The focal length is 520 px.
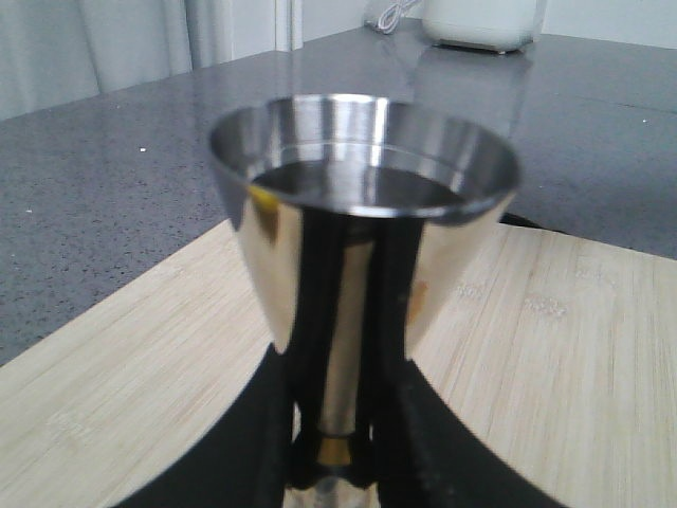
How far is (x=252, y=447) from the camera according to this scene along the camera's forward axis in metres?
0.07

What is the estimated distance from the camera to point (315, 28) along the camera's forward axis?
98.3 cm

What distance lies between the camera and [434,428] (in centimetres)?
7.4

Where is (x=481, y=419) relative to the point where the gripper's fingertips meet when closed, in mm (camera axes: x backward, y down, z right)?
(-81, 37, 54)

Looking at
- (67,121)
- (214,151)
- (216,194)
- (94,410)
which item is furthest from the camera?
(67,121)

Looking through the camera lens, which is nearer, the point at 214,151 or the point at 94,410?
the point at 214,151

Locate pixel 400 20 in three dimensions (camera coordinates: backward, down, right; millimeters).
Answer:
(-1140, -461, 133)

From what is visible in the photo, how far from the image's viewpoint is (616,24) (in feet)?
3.77

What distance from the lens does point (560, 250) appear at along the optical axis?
31.0cm

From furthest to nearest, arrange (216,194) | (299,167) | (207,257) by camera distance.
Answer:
1. (216,194)
2. (207,257)
3. (299,167)

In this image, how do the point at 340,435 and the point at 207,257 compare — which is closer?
the point at 340,435

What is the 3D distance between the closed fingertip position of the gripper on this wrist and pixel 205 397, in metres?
0.10

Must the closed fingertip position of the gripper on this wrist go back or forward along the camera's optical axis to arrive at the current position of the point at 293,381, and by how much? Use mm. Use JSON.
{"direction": "back", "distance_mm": 31}

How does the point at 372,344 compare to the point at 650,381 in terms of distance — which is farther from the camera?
the point at 650,381

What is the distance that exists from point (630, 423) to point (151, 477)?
0.569 feet

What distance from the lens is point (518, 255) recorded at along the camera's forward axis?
30.3 cm

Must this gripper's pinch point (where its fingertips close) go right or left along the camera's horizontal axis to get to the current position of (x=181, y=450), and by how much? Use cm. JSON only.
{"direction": "left", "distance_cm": 5.4}

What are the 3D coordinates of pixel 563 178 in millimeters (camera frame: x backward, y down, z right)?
(-460, -48, 197)

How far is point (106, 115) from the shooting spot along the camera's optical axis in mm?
541

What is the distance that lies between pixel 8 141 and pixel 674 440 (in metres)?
0.52

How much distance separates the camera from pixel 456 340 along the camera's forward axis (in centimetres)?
23.5

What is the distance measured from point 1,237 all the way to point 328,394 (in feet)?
1.06

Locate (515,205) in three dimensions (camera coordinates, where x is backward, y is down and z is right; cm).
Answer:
(-40.6, -2.1, 13.7)

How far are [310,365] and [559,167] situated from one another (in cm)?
45.7

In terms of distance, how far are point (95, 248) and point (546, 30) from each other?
1185 mm

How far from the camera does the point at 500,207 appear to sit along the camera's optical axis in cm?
7.2

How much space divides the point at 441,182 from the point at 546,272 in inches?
8.09
